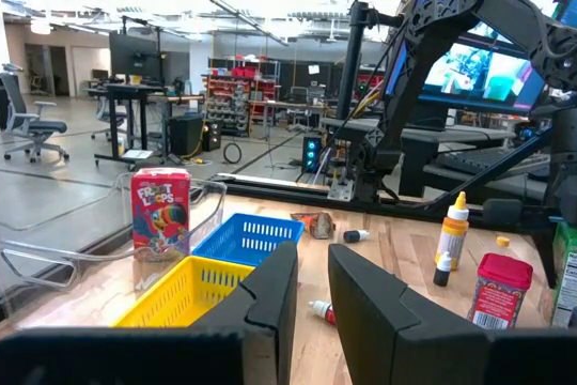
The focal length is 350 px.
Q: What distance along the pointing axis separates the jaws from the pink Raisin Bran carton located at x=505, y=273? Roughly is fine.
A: 9 inches forward.
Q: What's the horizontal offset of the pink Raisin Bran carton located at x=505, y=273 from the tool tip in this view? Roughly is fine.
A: Roughly 9 inches right.
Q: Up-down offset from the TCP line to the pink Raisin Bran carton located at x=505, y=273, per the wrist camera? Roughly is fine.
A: Approximately 6 inches down.
